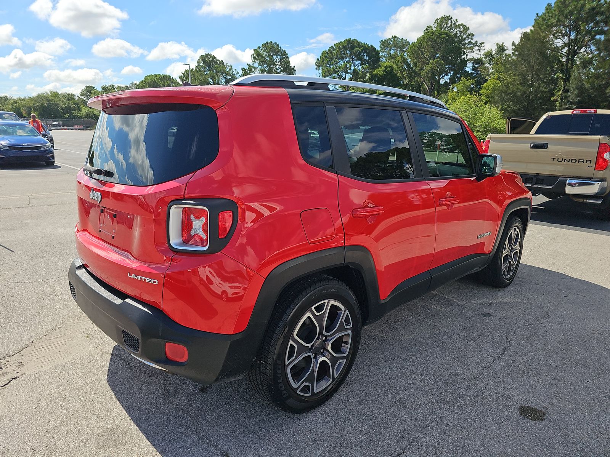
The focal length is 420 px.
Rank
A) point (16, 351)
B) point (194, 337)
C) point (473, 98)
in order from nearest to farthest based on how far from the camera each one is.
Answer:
1. point (194, 337)
2. point (16, 351)
3. point (473, 98)

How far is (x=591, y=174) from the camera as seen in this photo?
6957mm

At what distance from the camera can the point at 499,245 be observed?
4.27 m

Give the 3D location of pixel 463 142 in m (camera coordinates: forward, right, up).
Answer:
(3.76, 1.41, 0.77)

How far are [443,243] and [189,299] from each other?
216 cm

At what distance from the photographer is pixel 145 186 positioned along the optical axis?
6.97ft

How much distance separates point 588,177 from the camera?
276 inches

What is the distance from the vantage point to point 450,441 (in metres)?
2.27

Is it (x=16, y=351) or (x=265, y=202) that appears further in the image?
(x=16, y=351)

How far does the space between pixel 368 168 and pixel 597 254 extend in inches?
188

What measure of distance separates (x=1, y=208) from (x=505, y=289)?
27.2 feet

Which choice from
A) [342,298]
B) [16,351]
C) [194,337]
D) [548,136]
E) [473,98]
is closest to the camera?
[194,337]

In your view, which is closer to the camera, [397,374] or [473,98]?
[397,374]

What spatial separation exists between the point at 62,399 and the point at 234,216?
1.65 m

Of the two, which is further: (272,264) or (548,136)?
(548,136)

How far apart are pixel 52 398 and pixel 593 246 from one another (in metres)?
6.87

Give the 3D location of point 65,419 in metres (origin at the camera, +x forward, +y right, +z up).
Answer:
(2.36, -1.33, -1.07)

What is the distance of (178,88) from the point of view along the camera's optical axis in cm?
220

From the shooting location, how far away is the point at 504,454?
2.19 m

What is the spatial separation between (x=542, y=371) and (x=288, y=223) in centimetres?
218

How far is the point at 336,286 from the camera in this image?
245 cm

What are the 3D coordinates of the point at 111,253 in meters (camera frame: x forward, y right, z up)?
(2.36, -1.08, -0.14)

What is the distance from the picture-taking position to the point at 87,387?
8.72ft
